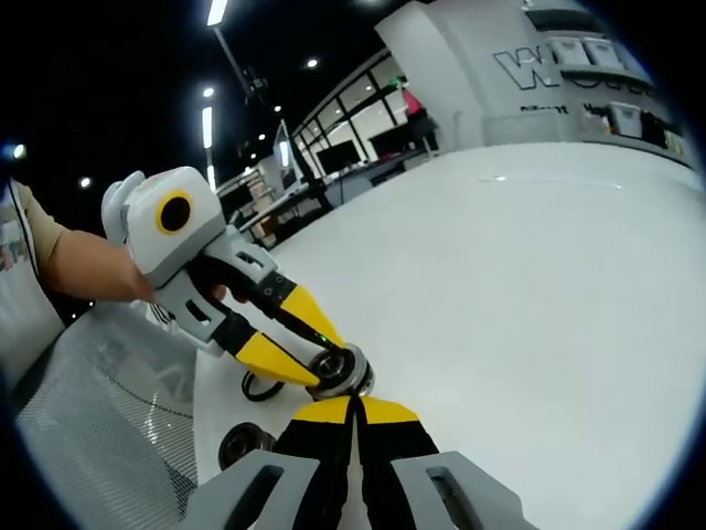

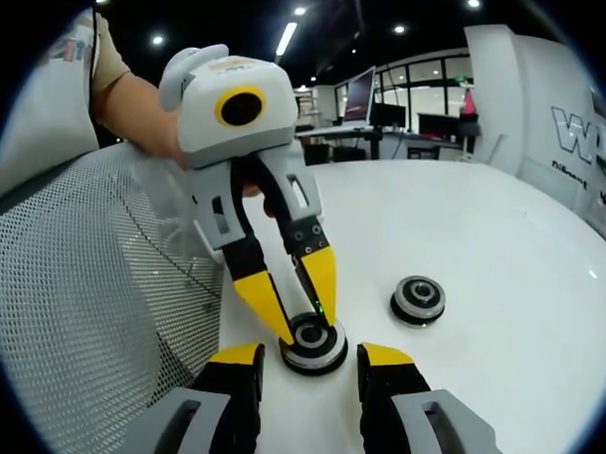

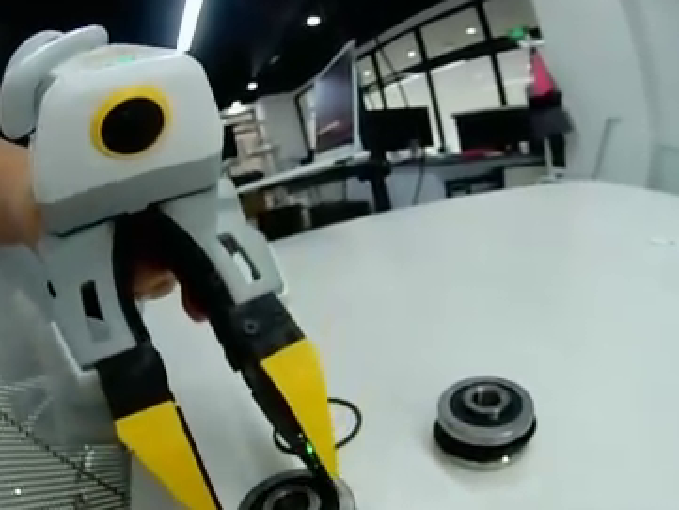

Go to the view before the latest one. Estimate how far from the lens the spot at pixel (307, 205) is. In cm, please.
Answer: From where the picture was taken, the spot at pixel (307, 205) is about 13.4 cm away.
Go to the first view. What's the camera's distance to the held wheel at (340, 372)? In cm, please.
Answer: The distance from the camera to the held wheel at (340, 372) is 12.7 cm.
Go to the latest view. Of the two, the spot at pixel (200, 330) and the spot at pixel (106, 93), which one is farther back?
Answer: Of the spot at pixel (200, 330) and the spot at pixel (106, 93), the one with the larger depth is the spot at pixel (200, 330).
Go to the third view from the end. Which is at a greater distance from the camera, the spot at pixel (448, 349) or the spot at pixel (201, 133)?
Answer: Between the spot at pixel (448, 349) and the spot at pixel (201, 133), the one lying at greater depth is the spot at pixel (201, 133).
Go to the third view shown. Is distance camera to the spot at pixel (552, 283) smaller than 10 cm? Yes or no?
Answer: no
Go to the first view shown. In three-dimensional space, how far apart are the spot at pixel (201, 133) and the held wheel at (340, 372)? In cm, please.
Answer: A string stretched from the spot at pixel (201, 133) to the held wheel at (340, 372) would measure 388.5 cm.
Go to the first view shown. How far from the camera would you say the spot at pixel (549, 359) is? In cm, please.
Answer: The spot at pixel (549, 359) lies at roughly 8.9 cm from the camera.
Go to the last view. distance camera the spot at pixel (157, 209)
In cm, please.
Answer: The distance from the camera to the spot at pixel (157, 209) is 15.5 cm.
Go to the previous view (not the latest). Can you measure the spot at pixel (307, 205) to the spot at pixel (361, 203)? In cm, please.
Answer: The actual distance between the spot at pixel (307, 205) and the spot at pixel (361, 203) is close to 22.9 cm.
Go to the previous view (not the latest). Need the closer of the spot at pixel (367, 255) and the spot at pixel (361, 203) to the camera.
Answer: When the spot at pixel (367, 255) and the spot at pixel (361, 203) are compared by distance to the camera, the closer is the spot at pixel (367, 255).
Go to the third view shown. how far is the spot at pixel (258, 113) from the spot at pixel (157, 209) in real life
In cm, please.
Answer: The direct distance between the spot at pixel (157, 209) and the spot at pixel (258, 113) works out to 519.8 cm.
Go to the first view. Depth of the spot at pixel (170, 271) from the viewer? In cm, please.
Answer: The camera depth at the spot at pixel (170, 271) is 12.2 cm.
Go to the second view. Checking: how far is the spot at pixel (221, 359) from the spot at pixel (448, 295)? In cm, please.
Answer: distance from the spot at pixel (221, 359) to the spot at pixel (448, 295) is roughly 18.3 cm
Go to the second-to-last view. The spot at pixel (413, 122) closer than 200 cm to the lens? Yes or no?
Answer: no
